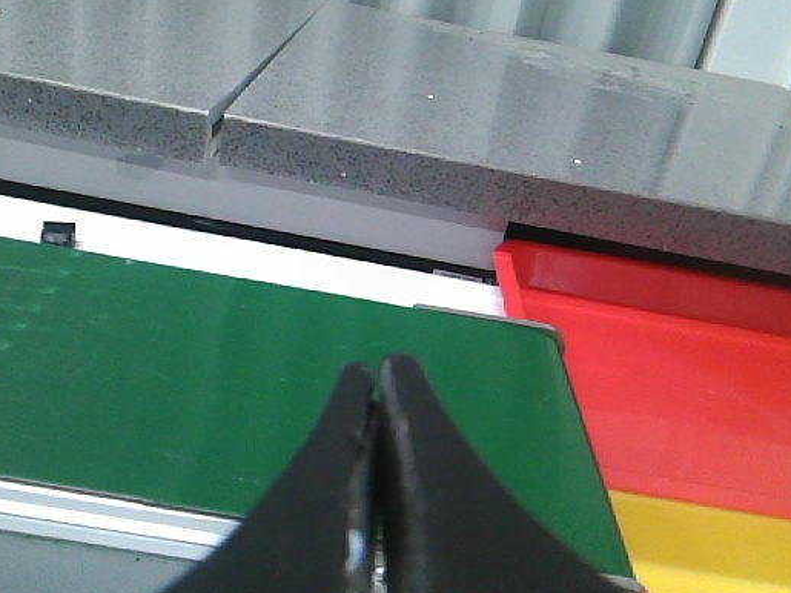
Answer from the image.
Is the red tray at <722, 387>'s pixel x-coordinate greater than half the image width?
Yes
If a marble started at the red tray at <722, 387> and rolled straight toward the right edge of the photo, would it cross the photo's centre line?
No
